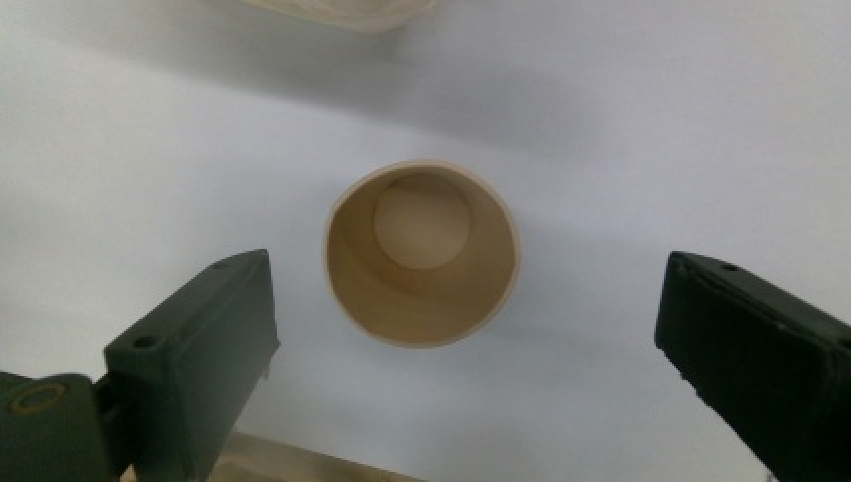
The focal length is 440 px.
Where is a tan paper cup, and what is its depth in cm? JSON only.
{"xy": [420, 235], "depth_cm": 24.2}
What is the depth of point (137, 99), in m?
0.229
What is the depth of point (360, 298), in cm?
18.4
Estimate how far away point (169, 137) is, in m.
0.233
